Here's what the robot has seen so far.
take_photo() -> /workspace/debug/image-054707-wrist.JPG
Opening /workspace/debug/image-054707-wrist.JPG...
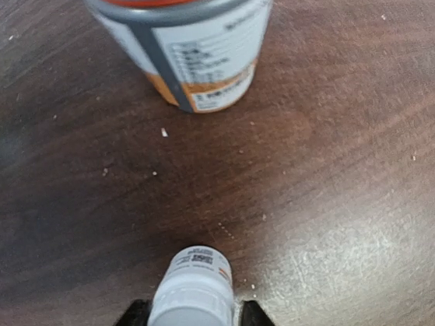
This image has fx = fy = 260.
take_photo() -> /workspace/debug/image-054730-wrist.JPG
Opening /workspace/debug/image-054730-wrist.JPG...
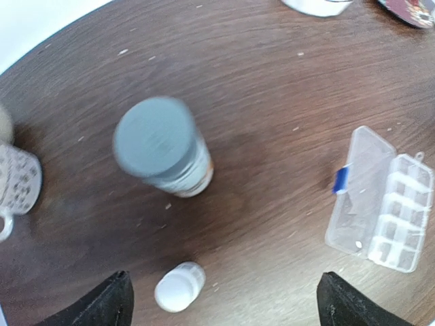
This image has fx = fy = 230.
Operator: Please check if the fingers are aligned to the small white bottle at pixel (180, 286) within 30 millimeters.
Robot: No
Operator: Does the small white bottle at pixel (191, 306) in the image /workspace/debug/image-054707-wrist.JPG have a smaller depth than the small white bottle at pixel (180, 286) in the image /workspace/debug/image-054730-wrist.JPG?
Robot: Yes
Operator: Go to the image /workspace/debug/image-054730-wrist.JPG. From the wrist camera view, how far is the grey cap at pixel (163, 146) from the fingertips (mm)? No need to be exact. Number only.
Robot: 85
